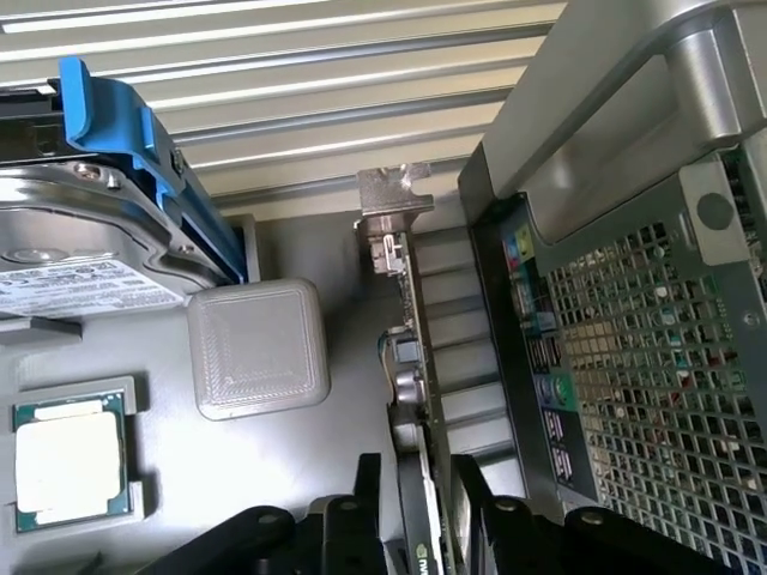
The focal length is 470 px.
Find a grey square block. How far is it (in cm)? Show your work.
Location: (258, 346)
Endpoints: (192, 358), (324, 339)
Size in pixels = sqrt((324 - 192)^2 + (358 - 339)^2) = 133 px
Physical size ≈ 2.9 cm
Depth = focal length * physical size / size in pixels = 470 * 2.9 / 133 = 10.2 cm
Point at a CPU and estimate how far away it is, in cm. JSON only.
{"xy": [66, 461], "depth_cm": 20.7}
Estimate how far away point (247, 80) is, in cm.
26.6
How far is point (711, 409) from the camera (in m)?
0.12
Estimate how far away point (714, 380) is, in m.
0.12
